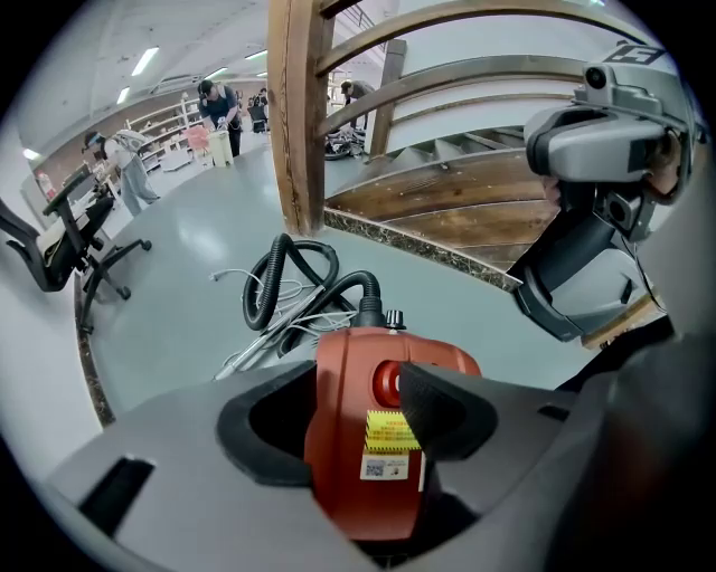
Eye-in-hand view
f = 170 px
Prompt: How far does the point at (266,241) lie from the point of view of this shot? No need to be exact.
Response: Around 0.76 meters.

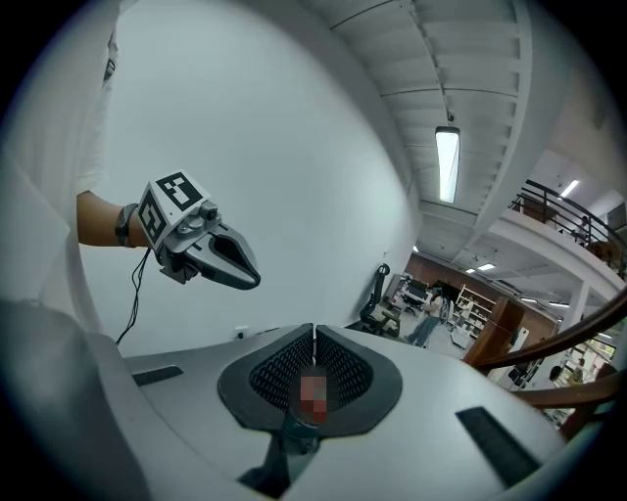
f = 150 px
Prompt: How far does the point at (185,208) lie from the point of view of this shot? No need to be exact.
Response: Around 0.15 meters.

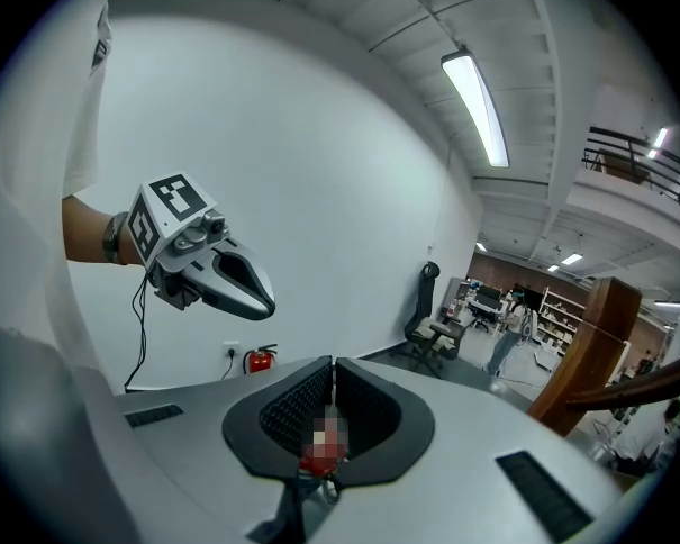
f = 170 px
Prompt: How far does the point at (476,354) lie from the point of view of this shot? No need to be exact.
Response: Around 2.49 meters.

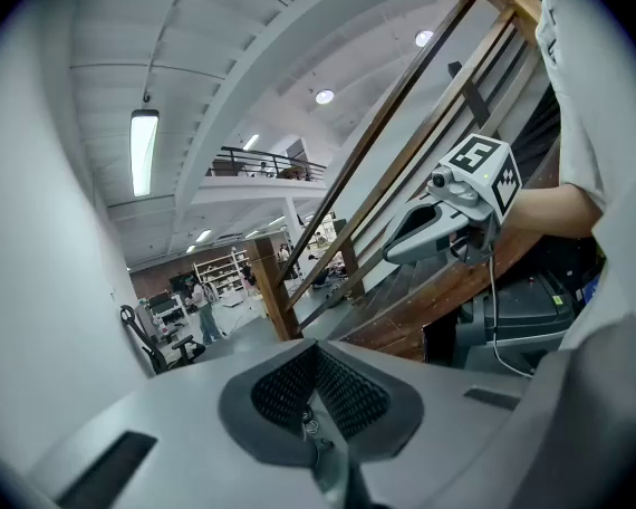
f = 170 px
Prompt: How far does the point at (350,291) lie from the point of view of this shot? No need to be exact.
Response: Around 2.87 meters.

